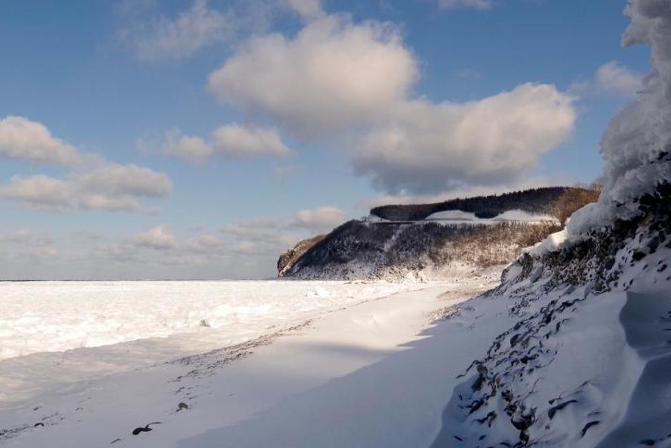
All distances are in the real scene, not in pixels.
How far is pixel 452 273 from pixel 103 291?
3029 centimetres

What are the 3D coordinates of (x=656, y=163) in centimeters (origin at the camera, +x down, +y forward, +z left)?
(-55, 596, -317)

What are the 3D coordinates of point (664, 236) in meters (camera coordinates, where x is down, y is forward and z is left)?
(0.17, 5.45, -3.01)

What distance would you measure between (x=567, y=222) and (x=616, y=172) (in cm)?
298

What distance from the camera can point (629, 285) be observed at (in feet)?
16.8

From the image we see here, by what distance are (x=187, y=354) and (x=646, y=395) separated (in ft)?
33.3

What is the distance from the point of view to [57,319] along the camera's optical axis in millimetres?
17543

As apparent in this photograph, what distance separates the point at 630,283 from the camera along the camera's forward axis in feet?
16.8

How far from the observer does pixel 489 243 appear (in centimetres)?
5397

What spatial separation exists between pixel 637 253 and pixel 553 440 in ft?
11.1

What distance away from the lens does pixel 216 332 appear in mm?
15381

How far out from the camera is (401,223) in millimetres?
62635

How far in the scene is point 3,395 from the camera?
8.30 m

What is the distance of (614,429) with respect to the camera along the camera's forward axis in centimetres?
249

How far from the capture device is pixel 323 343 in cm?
954

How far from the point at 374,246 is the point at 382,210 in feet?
42.1

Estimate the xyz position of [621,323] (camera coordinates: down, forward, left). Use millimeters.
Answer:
(657, 3623, -1777)
